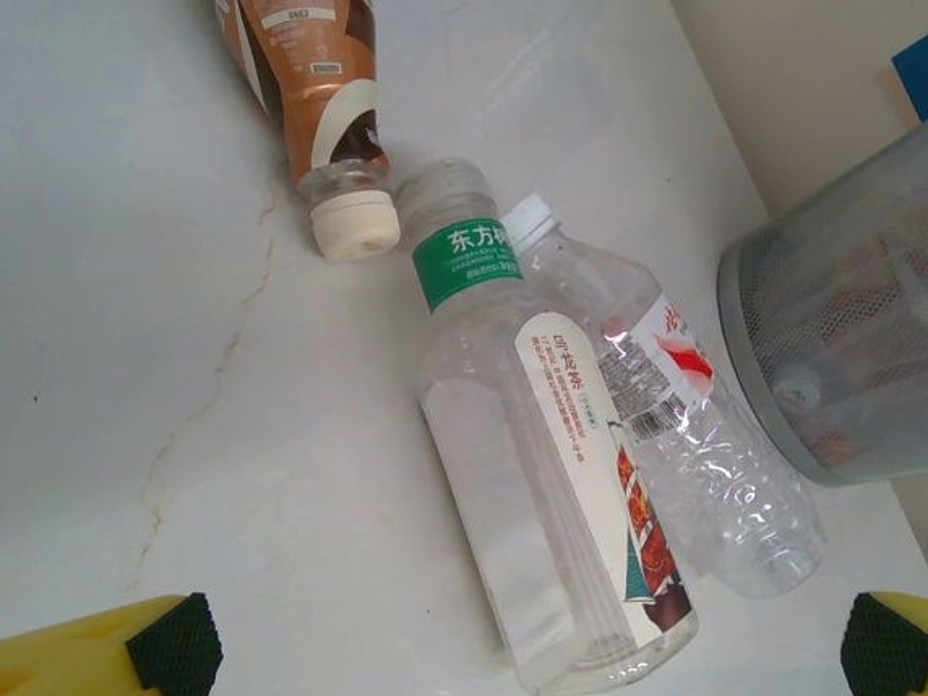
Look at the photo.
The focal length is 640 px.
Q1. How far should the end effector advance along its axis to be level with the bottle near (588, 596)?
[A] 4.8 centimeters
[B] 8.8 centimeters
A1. B

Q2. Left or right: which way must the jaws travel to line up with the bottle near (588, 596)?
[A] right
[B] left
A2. A

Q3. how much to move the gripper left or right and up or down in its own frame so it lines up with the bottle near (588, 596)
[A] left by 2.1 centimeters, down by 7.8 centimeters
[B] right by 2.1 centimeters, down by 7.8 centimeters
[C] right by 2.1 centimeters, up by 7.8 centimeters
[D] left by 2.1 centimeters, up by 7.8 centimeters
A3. B

